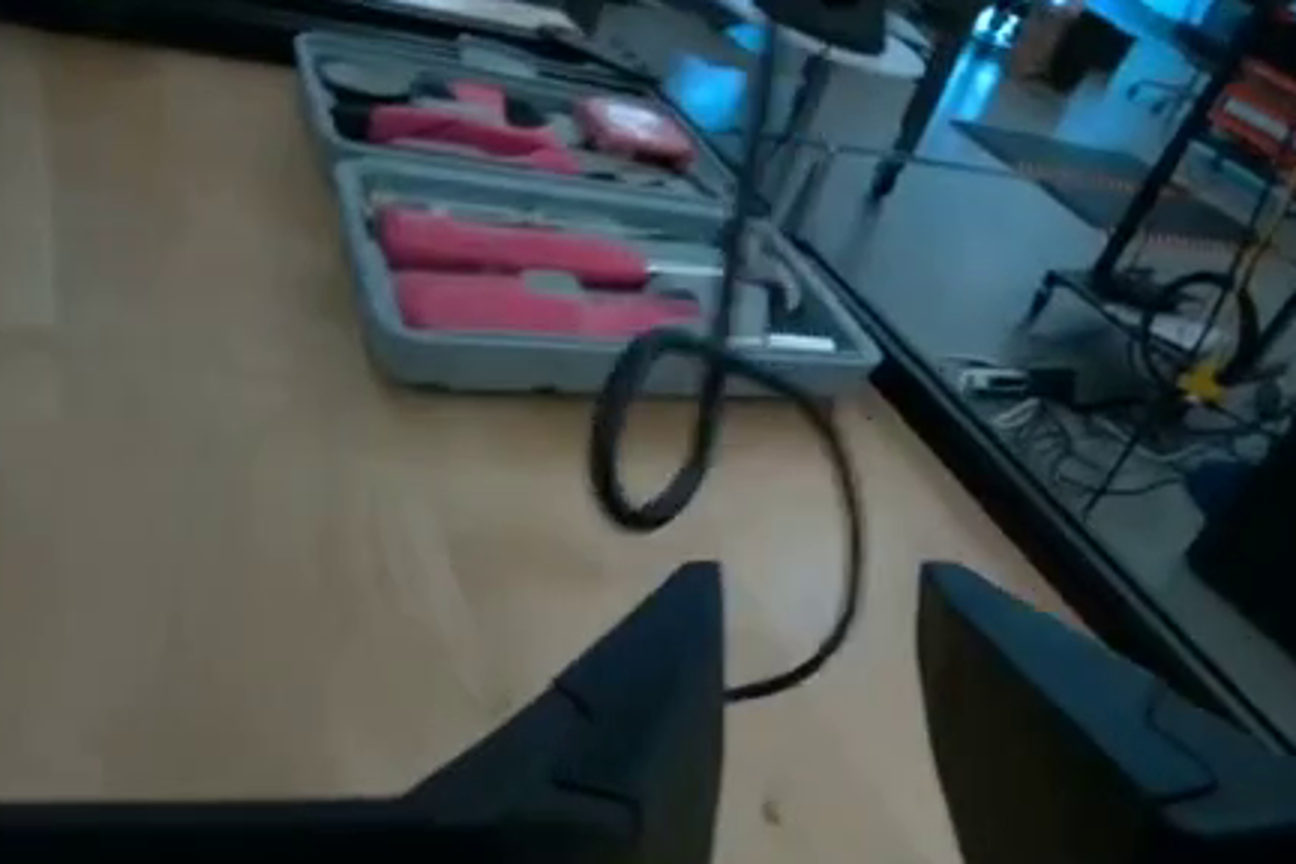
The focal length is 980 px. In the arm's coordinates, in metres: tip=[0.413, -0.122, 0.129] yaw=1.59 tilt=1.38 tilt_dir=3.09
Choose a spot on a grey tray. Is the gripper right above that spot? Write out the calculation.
Grey tray: at (472, 364)
Where the gripper would land: below the picture
Offset right in the picture ~ -0.064 m
Offset up in the picture ~ 0.196 m
Picture right, in the arm's axes = (cos(yaw), sin(yaw)) = (cos(1.59), sin(1.59)) = (-0.019, 1.000)
Picture up, in the arm's axes = (-sin(yaw), cos(yaw)) = (-1.000, -0.019)
Move = offset right * picture right + offset up * picture up = -0.064 * (-0.019, 1.000) + 0.196 * (-1.000, -0.019) = (-0.195, -0.068) m
Target = tip + move = (0.413, -0.122) + (-0.195, -0.068) = (0.218, -0.190) m
Length of the move = sqrt((-0.195)**2 + (-0.068)**2) = 0.207 m
Lined up (within 0.02 m)? 0.207 >= 0.02, so no
